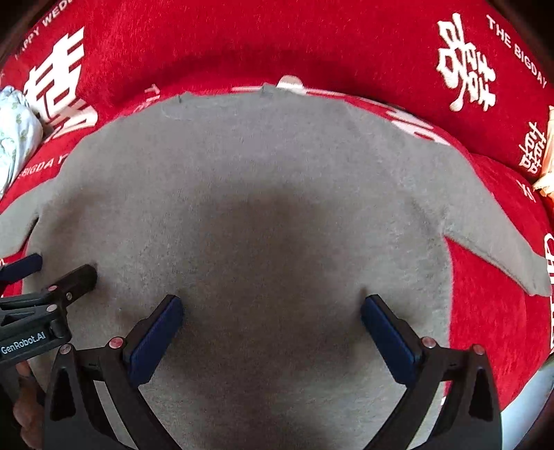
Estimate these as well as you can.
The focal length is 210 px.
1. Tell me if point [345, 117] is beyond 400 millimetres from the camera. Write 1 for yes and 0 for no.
0
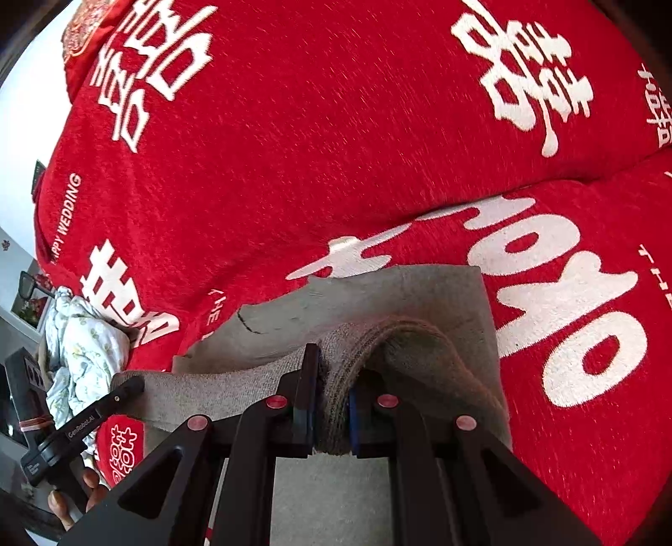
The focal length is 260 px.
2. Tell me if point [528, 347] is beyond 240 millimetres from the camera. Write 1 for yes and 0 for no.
0
